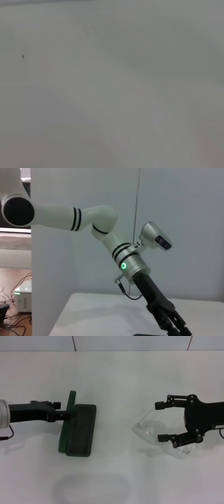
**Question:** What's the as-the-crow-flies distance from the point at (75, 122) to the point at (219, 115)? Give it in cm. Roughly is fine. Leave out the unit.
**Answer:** 14

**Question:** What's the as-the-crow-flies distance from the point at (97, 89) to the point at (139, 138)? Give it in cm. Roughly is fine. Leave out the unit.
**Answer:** 6

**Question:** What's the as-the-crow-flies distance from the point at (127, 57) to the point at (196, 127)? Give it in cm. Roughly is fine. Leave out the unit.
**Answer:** 9

